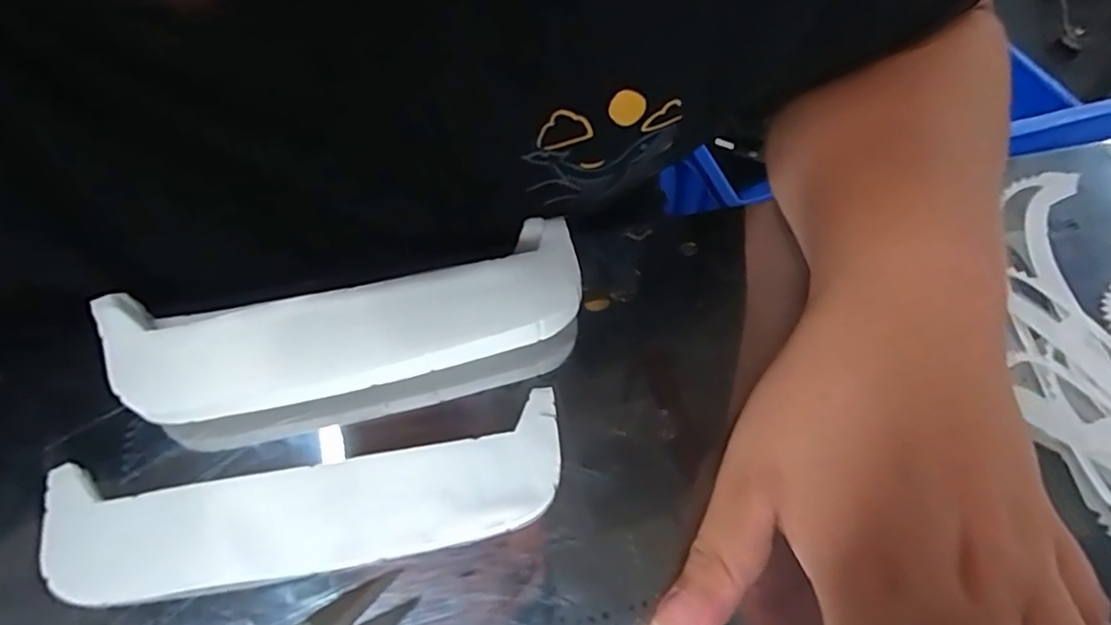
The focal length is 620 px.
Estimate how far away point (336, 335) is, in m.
0.25
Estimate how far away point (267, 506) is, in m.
0.24
